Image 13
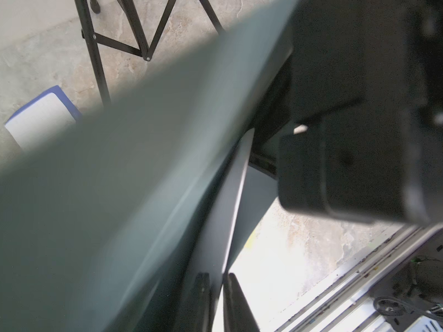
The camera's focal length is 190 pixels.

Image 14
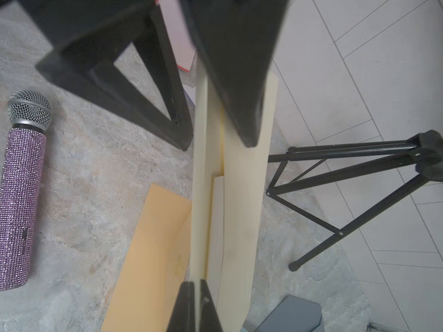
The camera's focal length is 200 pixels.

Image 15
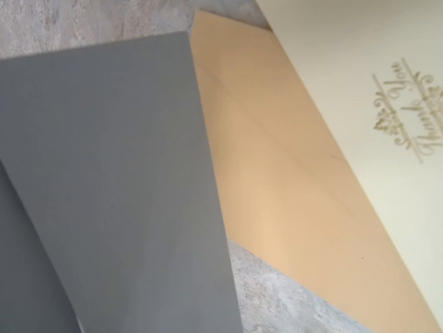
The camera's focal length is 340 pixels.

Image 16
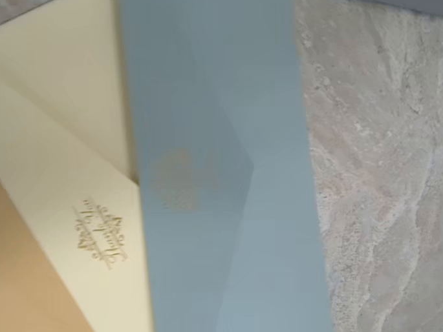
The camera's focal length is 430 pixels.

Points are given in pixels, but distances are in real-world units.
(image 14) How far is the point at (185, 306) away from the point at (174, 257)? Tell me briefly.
I get 298 mm.
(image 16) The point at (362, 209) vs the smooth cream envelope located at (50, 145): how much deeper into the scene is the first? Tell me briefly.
Approximately 60 mm.
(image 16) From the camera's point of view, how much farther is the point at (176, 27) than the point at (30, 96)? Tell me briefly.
by 33 mm
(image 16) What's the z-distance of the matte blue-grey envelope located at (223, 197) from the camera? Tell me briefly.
The depth is 241 mm.
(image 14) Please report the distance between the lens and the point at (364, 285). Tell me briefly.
Its depth is about 655 mm.
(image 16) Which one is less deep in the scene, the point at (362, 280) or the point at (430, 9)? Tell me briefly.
The closer one is the point at (362, 280).
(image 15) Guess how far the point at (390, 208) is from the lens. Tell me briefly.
Roughly 170 mm from the viewpoint.
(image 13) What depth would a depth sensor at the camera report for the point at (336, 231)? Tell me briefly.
342 mm.
